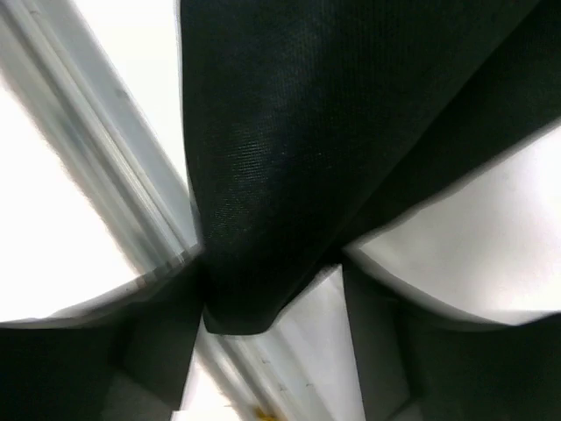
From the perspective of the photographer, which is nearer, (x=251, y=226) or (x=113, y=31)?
(x=251, y=226)

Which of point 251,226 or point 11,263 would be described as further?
point 11,263

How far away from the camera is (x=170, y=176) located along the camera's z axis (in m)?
0.165

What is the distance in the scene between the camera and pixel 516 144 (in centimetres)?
11.5

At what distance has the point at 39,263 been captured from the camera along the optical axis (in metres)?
0.209

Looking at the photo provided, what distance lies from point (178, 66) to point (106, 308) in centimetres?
10.7

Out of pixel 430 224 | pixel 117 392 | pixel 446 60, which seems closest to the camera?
pixel 117 392

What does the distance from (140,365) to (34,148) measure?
16.9 cm

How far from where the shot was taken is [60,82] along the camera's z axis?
0.551 feet

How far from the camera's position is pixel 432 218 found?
132 millimetres

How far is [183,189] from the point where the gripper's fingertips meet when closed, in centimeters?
5.5

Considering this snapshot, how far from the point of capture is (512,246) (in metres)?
0.126

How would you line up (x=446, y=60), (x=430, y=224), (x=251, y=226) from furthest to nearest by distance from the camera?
1. (x=430, y=224)
2. (x=251, y=226)
3. (x=446, y=60)

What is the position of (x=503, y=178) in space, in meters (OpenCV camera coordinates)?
(0.076, -0.010, 0.120)

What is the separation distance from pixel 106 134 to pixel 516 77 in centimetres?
17.2

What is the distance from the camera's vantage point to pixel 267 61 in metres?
0.088

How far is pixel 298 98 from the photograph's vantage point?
88mm

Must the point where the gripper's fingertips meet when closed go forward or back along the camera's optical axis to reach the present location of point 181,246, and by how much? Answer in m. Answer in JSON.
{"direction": "forward", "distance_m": 0.028}

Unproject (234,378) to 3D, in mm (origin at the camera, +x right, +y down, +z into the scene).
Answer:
(-31, 97, 194)

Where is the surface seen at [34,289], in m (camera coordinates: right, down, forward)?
(-0.163, 0.053, 0.218)

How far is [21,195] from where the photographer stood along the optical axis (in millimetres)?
195

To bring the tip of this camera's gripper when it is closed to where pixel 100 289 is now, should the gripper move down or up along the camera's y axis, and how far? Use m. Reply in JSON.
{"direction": "down", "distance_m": 0.029}

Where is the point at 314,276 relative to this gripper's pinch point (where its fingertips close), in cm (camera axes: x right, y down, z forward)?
(1.6, 0.8, -1.4)

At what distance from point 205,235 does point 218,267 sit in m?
0.012

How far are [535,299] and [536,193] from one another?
1.65 inches

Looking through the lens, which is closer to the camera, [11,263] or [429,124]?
[429,124]

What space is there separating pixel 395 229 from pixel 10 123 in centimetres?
20.2
